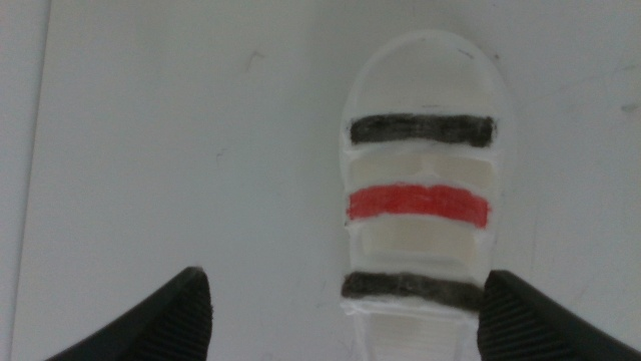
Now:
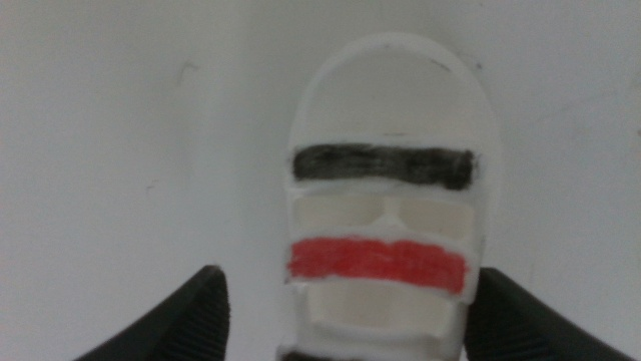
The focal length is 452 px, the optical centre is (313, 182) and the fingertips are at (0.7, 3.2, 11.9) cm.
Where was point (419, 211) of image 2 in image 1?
[450, 166]
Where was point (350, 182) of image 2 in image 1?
[395, 143]
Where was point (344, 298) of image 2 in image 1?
[393, 231]
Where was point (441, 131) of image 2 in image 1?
[467, 103]
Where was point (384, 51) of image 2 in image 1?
[421, 43]
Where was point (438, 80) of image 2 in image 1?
[464, 65]
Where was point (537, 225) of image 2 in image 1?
[541, 183]
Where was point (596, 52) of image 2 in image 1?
[587, 44]
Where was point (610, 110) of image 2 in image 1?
[598, 90]
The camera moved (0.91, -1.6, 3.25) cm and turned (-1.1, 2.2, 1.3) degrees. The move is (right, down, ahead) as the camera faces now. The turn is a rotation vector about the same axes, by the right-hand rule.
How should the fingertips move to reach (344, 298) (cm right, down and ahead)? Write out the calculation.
Same point in image 1: (393, 231)
Lens distortion: small
Without the rotation = (393, 231) rotated by (1.1, -2.2, -1.3) degrees = (376, 220)
Shift in y = 220 − 298 = -78 px
Pixels from centre = 220 − 182 = 38 px
Depth = (focal length × move down − pixels from centre × move ahead) / shift = (452 × (-1.6) − 38 × 3.25) / (-78) = (-723.2 − 123.5) / (-78) = -846.7 / (-78) = 10.9 cm
Right of the camera = (x − centre x) × depth / focal length = (344 − 313) × 10.9 / 452 = 0.7 cm
Down from the camera = (y − centre y) × depth / focal length = (298 − 182) × 10.9 / 452 = 2.8 cm
From the fingertips = (right, down, depth) − fingertips = (0.7, 2.8, 10.9) − (0.7, 3.2, 11.9) = (0.0, -0.4, -1.0) cm
If I closed now, would that point be between the fingertips? yes
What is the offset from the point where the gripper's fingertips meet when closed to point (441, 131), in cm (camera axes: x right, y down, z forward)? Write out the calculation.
Same point in image 1: (467, 103)
Lens distortion: small
Without the rotation = (467, 103) rotated by (1.1, -2.2, -1.3) degrees = (446, 92)
Shift in y = 92 − 131 = -39 px
Pixels from centre = 92 − 182 = -90 px
Depth = (focal length × move down − pixels from centre × move ahead) / shift = (452 × (-1.6) − (-90) × 3.25) / (-39) = (-723.2 − (-292.5)) / (-39) = -430.7 / (-39) = 11.0 cm
Right of the camera = (x − centre x) × depth / focal length = (441 − 313) × 11.0 / 452 = 3.1 cm
Down from the camera = (y − centre y) × depth / focal length = (131 − 182) × 11.0 / 452 = -1.2 cm
From the fingertips = (right, down, depth) − fingertips = (3.1, -1.2, 11.0) − (0.7, 3.2, 11.9) = (2.4, -4.4, -0.9) cm
If I closed now, would that point be between the fingertips? no
